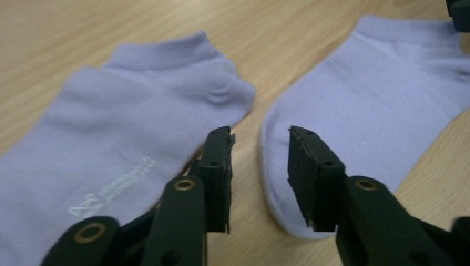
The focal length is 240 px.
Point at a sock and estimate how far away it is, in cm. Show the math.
Position in the image: (382, 95)
Edge pixels: (313, 69), (409, 170)
Size in pixels = sqrt((409 - 313)^2 + (170 - 69)^2) = 139 px
Actual size ≈ 8.4 cm
Distance from the camera = focal length * actual size / size in pixels = 240 * 8.4 / 139 = 14.5 cm
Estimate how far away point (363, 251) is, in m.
0.060
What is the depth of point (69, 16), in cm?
17.2
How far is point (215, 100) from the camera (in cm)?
14.1
